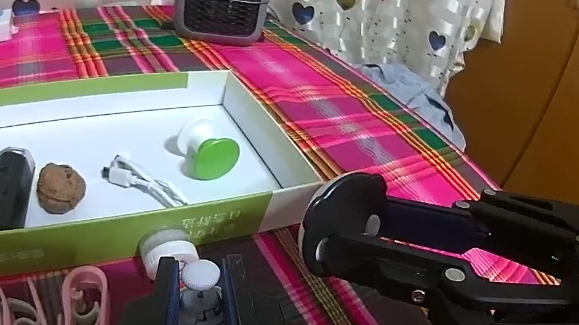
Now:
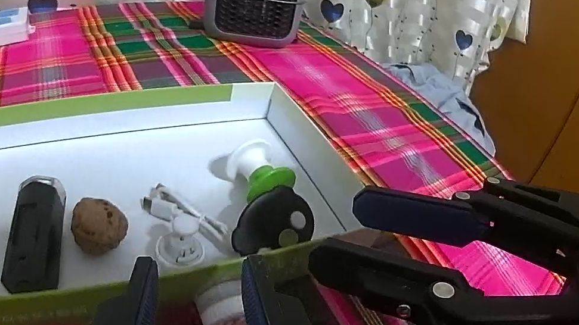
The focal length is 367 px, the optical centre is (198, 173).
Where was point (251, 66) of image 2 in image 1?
[215, 61]
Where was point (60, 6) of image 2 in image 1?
[42, 9]
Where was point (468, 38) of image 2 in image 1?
[441, 39]
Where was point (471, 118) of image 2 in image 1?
[440, 112]
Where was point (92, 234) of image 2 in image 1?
[54, 191]
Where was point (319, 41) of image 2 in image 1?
[285, 40]
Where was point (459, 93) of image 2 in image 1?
[428, 90]
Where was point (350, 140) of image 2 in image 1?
[304, 125]
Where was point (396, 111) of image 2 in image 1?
[354, 101]
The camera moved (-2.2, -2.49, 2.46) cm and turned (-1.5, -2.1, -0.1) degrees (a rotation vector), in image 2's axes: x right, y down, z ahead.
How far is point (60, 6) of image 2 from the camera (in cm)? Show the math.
Same point in image 1: (42, 9)
Lens distortion: too large to triangulate
Depth by eye ≈ 48.8 cm
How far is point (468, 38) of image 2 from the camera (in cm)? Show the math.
Same point in image 1: (441, 39)
Lens distortion: too large to triangulate
Depth by eye ≈ 67.0 cm
